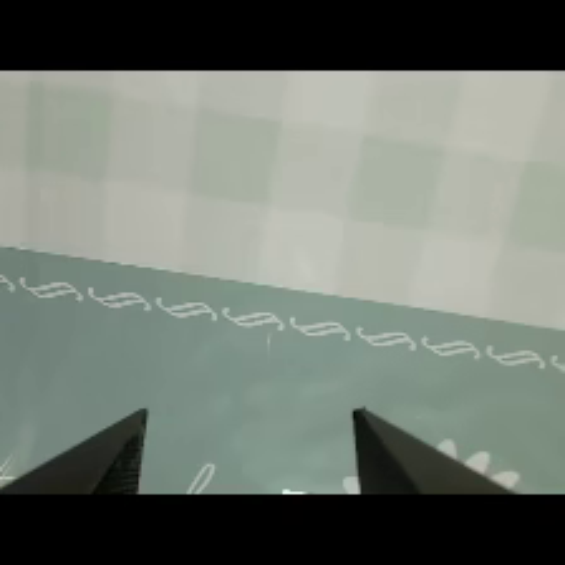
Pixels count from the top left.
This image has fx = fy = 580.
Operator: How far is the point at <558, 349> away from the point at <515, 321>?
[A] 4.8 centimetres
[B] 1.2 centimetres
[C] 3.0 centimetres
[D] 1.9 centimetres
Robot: C
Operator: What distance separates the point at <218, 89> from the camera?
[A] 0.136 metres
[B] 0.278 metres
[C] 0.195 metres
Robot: B
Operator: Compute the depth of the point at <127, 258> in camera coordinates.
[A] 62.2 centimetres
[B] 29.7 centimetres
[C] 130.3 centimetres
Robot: B
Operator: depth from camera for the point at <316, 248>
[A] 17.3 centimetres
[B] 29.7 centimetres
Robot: B
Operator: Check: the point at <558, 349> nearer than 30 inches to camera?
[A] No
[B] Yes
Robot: B
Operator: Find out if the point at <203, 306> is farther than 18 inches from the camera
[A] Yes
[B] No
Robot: B
